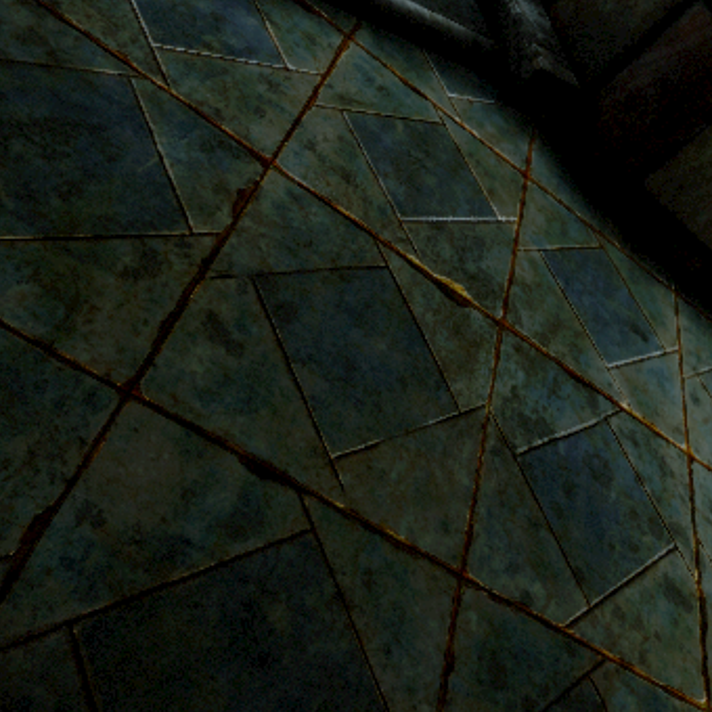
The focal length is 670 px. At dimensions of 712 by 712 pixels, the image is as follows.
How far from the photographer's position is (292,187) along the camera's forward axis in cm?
208

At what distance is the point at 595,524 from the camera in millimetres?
2080

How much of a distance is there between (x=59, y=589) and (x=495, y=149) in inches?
94.8

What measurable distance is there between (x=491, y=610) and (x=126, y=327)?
114 cm

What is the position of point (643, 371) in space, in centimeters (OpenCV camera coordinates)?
(115, 6, 267)

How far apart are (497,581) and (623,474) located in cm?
77

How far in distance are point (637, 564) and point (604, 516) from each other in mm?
178

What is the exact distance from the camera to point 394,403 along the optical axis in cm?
188

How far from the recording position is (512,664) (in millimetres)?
1663

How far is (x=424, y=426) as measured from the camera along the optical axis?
6.21ft

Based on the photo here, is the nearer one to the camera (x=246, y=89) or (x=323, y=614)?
(x=323, y=614)

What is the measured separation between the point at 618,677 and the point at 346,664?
2.86 ft

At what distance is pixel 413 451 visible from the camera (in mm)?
1829

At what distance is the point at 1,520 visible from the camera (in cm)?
123

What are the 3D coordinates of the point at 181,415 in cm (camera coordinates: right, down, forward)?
(-39, 14, 151)

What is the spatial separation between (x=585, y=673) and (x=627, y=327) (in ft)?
4.85

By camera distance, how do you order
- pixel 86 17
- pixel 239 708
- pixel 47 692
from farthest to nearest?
1. pixel 86 17
2. pixel 239 708
3. pixel 47 692

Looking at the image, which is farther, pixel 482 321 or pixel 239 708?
pixel 482 321

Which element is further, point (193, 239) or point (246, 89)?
point (246, 89)

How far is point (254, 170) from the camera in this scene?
2027mm

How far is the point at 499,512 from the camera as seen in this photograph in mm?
1890

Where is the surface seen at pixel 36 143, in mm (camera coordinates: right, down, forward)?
(-783, -520, 1662)

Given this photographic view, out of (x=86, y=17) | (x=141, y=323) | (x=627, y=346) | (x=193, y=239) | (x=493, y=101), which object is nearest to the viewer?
(x=141, y=323)
